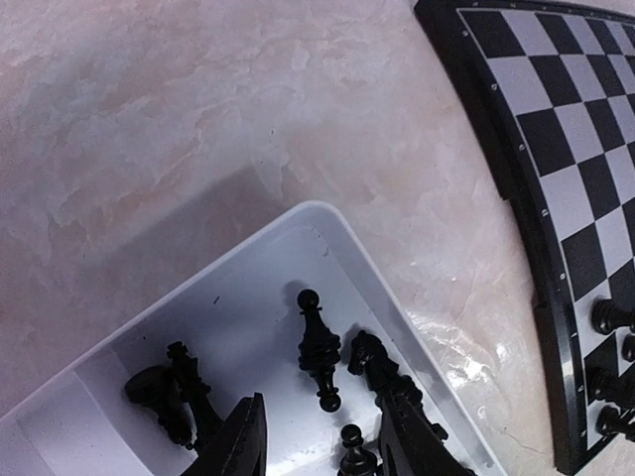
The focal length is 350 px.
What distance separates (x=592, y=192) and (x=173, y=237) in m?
0.205

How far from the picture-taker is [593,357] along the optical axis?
0.137 meters

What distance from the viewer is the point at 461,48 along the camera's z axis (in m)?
0.142

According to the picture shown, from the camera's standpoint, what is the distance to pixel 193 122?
5.45 inches

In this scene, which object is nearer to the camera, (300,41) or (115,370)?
(115,370)

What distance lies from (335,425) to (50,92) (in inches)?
8.19

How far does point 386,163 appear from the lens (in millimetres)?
148

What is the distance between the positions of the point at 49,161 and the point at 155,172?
59mm

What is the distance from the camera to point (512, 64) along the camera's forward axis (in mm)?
145

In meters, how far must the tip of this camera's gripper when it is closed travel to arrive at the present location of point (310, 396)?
0.040

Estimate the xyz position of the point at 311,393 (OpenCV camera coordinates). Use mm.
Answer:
(-3, 62, 132)

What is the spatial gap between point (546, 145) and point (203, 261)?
166mm

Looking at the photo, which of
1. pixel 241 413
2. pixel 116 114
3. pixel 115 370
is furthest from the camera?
pixel 116 114

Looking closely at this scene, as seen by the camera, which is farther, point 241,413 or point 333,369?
point 333,369

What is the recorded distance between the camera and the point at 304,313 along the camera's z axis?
0.128m

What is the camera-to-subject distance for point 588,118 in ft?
0.493

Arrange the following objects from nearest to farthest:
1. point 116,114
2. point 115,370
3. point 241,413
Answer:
point 241,413, point 115,370, point 116,114

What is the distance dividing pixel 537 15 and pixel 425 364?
0.210 metres

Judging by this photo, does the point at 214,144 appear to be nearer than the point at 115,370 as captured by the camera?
No

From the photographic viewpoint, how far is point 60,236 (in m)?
0.126

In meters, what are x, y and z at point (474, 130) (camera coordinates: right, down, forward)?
(0.076, -0.053, 0.154)

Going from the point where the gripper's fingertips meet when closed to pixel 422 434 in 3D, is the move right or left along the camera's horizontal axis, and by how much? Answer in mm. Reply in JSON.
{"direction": "right", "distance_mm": 22}

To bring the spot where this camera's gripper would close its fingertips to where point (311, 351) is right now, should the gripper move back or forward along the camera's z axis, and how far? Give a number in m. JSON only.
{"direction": "forward", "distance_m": 0.028}

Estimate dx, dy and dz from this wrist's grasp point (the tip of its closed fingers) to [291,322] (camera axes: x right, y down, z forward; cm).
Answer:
(-1.2, -1.8, 4.0)

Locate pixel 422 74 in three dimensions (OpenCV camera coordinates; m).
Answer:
(0.051, -0.081, 0.155)

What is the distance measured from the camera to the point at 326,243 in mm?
137

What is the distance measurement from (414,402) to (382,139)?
111mm
